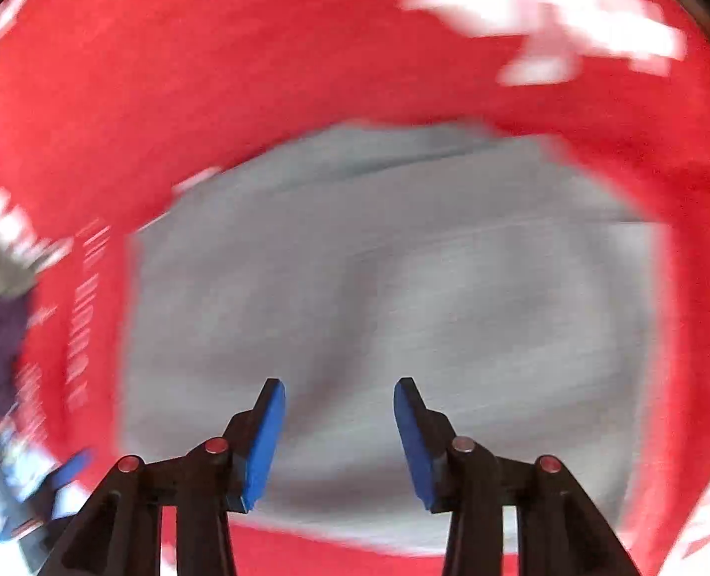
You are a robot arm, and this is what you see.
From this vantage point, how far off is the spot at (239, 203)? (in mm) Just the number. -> 294
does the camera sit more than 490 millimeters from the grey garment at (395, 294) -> no
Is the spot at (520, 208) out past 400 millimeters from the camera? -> no
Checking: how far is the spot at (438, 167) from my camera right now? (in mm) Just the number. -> 247
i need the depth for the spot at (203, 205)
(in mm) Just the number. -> 306
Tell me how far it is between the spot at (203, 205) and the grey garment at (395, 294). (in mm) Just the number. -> 233
